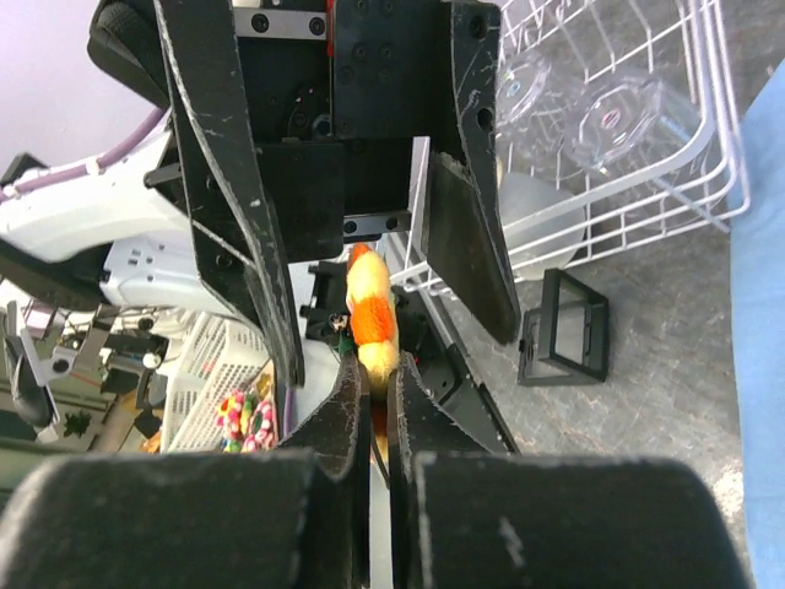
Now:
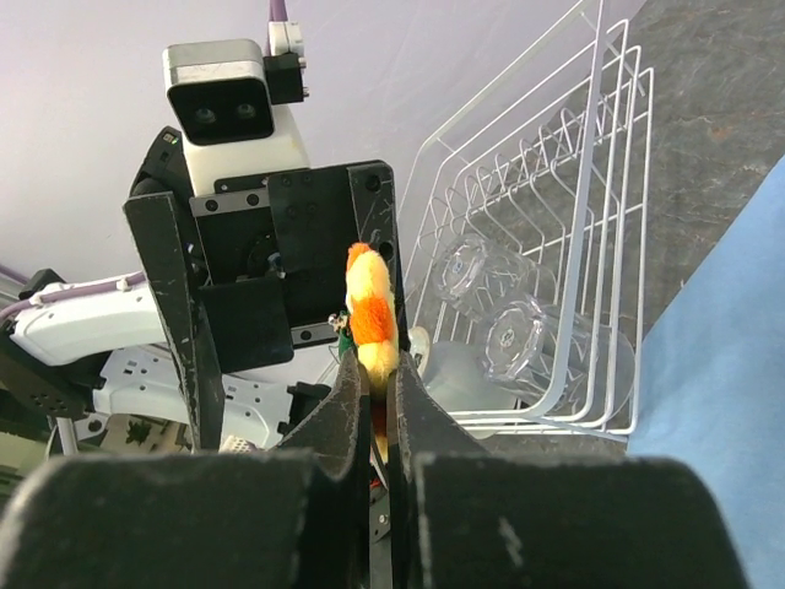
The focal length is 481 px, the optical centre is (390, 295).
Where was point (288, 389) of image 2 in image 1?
[310, 269]
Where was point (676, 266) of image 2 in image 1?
[759, 55]
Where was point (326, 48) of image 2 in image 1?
out of view
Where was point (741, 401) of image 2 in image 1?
out of view
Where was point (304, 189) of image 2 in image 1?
moved
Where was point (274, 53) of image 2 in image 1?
out of view
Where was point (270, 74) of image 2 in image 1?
moved
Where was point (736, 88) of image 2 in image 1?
out of view
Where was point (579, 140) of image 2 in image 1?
out of view
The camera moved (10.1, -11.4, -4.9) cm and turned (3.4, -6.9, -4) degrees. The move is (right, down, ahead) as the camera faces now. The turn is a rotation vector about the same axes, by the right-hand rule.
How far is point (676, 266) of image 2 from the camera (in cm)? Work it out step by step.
Match in image 1: (759, 55)
Lens distortion: small
With the camera's turn undone = (759, 55) rotated by (-3.4, 6.9, 4) degrees = (865, 96)
Shift in x = 865 - 676 = 189 px
Pixels from centre = 865 - 390 = 475 px
Depth = (focal length * move right - pixels from centre * move ahead) / shift = (481 * 10.1 - 475 * (-4.9)) / 189 = (4858.1 - (-2327.5)) / 189 = 7185.6 / 189 = 38.0 cm
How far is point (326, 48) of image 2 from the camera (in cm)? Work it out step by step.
Match in image 1: out of view, so can't triangulate
Depth by eye ≈ 61.4 cm
